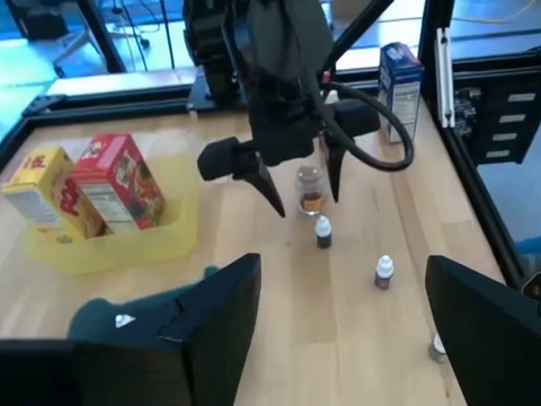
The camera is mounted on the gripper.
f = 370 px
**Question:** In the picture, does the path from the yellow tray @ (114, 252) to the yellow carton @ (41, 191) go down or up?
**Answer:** up

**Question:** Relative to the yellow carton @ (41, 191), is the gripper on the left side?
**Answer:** nope

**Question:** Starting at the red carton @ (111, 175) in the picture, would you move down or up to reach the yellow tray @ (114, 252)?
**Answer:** down

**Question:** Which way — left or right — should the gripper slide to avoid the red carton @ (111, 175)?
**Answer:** right

